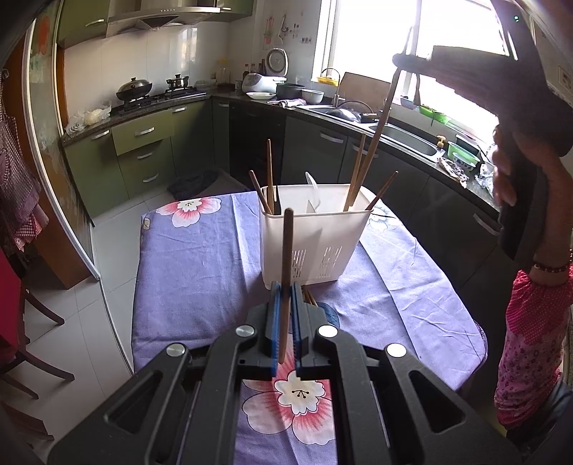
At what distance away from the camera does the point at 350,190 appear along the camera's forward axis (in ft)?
0.968

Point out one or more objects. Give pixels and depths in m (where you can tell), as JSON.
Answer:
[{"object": "purple flowered tablecloth", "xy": [201, 272], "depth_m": 0.356}, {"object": "dark wooden chopstick", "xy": [287, 258], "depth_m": 0.120}, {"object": "stove", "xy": [152, 99], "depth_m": 1.331}, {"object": "long chopstick", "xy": [376, 140]}, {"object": "sink", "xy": [408, 138], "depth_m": 1.019}, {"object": "white plastic utensil holder", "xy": [315, 236], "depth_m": 0.270}]

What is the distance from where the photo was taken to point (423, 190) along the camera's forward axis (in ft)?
2.434

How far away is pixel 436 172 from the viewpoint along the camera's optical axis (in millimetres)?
665

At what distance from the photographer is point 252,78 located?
1.313 metres

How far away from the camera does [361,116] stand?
1.093m

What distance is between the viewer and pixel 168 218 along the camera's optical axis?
0.452 meters

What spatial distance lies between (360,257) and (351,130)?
0.685m

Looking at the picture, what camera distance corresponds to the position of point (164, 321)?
11.06 inches

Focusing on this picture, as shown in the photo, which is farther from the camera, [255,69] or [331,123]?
[255,69]

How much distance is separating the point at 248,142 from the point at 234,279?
4.369ft

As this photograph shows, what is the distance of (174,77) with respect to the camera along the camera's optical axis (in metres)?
1.534

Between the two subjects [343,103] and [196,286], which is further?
[343,103]

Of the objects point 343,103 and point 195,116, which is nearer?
point 343,103

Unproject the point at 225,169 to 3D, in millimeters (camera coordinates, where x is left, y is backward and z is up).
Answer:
(521, -1855, 580)

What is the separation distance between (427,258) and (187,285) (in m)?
0.496

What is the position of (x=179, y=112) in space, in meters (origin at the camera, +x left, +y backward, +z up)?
(0.810, -1.375, 0.945)

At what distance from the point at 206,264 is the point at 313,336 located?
32.8cm
